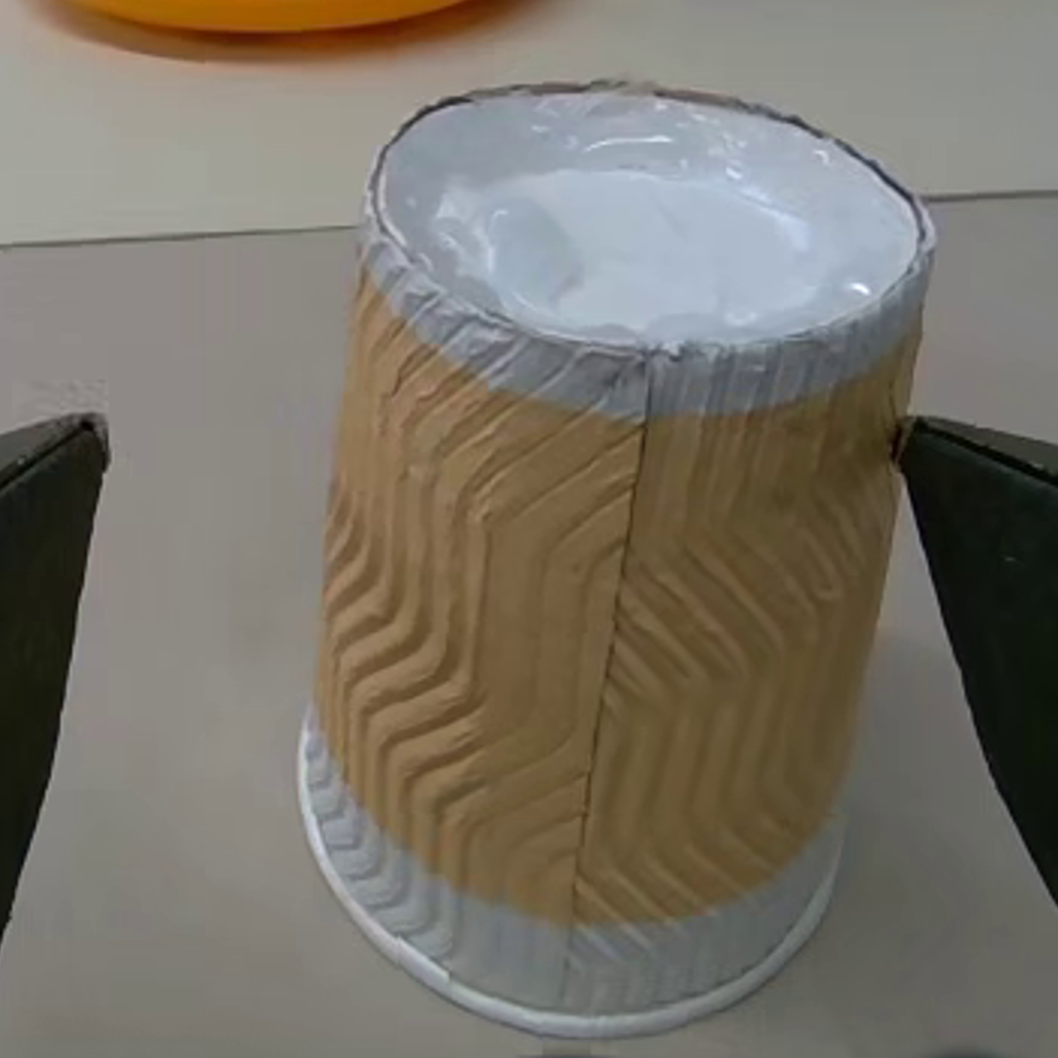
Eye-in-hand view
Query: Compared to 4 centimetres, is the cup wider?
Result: yep
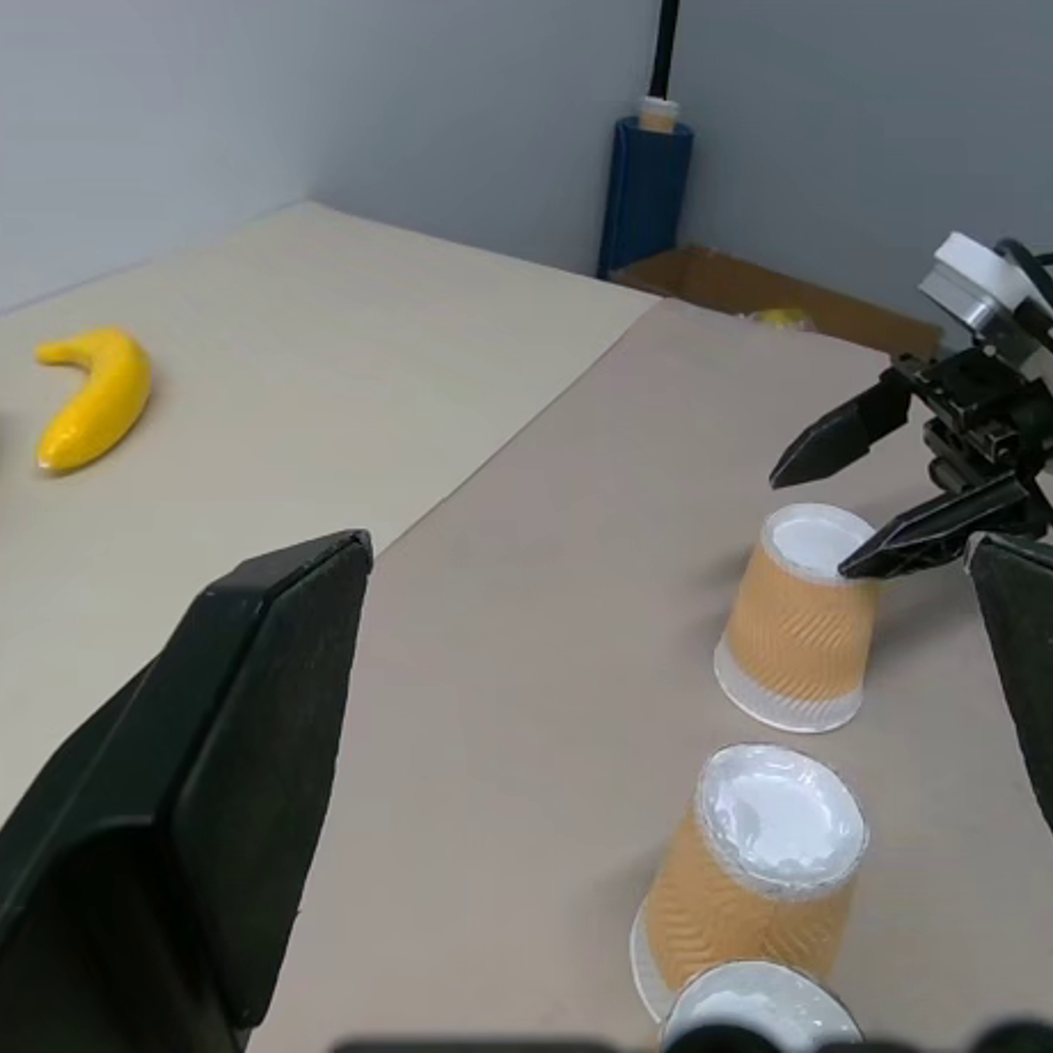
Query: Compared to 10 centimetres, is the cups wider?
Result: nope
